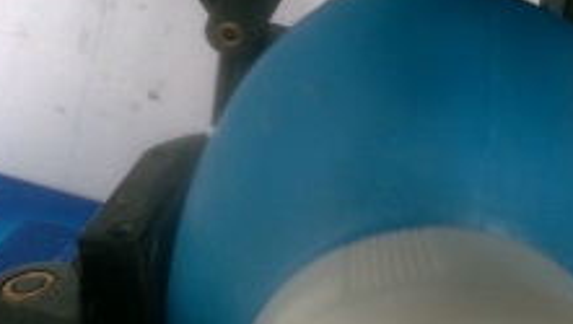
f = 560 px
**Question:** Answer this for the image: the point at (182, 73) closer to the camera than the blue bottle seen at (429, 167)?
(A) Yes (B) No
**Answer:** (B) No

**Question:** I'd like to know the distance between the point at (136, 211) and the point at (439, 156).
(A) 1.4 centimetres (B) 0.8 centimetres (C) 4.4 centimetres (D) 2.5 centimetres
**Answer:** (C) 4.4 centimetres

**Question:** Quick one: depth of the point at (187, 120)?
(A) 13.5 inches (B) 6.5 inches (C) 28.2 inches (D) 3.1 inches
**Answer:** (A) 13.5 inches

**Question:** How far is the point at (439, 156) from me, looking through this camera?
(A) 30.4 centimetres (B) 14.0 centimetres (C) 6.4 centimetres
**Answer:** (C) 6.4 centimetres

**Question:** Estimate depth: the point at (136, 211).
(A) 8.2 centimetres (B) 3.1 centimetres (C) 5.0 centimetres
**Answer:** (A) 8.2 centimetres

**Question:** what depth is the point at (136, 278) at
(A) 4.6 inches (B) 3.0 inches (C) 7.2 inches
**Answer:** (B) 3.0 inches

